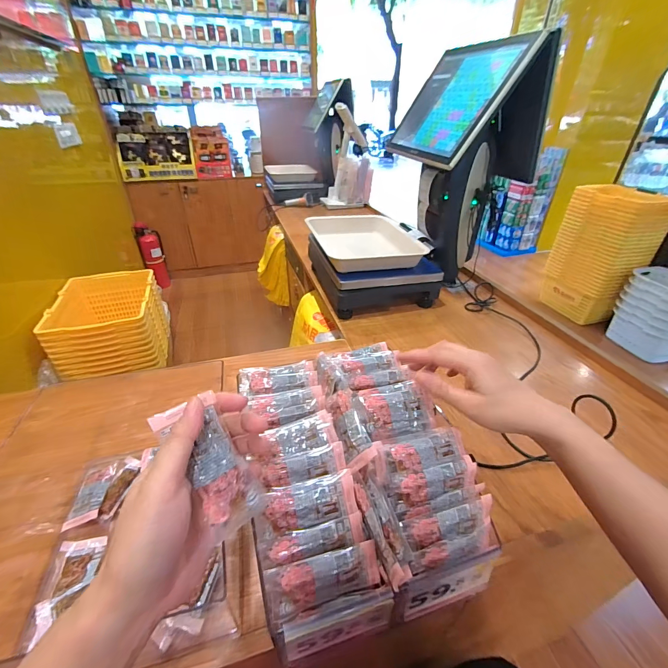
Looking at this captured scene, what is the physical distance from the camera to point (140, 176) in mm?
2194

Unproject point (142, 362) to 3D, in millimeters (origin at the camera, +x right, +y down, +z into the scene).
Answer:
(-698, 105, 1220)

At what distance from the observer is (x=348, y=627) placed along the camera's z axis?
11.15 inches

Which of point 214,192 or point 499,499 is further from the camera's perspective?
point 214,192

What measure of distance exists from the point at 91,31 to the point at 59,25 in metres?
0.267

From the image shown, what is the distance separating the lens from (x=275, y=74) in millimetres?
2233

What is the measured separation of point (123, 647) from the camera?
0.580ft

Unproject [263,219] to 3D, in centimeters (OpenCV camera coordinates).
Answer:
(-42.8, -69.6, 204.7)

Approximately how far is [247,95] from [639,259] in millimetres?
2708

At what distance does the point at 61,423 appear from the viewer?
1.788 feet

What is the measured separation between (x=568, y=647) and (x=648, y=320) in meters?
1.802

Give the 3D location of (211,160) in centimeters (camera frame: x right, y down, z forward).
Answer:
(-85.6, -120.5, 233.7)

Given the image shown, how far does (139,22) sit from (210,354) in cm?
190.7

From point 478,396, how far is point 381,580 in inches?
6.99

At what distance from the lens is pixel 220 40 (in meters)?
2.055

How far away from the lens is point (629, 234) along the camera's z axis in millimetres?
1957

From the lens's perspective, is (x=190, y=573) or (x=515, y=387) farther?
(x=515, y=387)

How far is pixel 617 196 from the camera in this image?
1.973 metres

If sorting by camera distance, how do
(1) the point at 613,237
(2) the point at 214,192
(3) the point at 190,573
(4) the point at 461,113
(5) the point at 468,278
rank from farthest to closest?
(2) the point at 214,192, (1) the point at 613,237, (5) the point at 468,278, (4) the point at 461,113, (3) the point at 190,573

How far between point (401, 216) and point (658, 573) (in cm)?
153.0

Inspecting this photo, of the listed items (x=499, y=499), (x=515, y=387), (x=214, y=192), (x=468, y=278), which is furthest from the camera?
(x=214, y=192)

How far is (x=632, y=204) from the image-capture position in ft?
6.296
